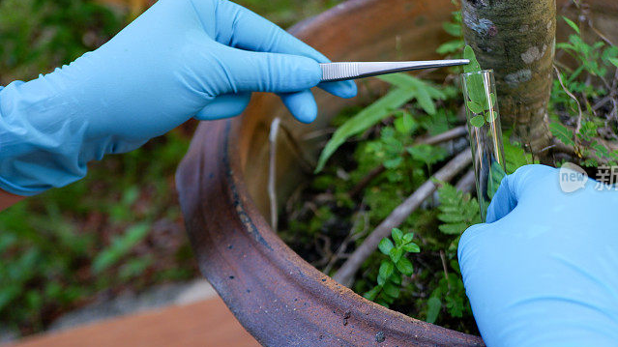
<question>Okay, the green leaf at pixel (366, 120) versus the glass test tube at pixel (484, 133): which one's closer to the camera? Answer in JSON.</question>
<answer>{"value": "glass test tube"}</answer>
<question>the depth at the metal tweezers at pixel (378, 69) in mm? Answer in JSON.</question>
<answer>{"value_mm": 324}</answer>
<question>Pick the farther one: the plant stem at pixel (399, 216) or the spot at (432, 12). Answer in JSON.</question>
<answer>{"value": "spot at (432, 12)"}</answer>
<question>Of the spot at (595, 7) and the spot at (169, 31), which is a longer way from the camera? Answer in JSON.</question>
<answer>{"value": "spot at (595, 7)"}</answer>
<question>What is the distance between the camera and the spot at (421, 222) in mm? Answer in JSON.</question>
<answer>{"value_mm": 361}</answer>
